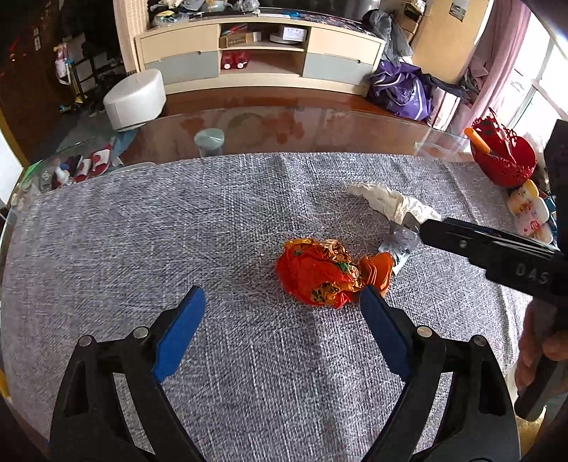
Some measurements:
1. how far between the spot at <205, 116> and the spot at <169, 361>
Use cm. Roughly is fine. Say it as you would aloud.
thirty-five centimetres
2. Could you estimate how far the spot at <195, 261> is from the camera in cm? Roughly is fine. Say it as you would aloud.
nineteen centimetres
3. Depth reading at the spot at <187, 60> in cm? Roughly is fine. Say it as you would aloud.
eighty-eight centimetres
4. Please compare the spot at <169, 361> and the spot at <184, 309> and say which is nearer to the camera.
the spot at <169, 361>
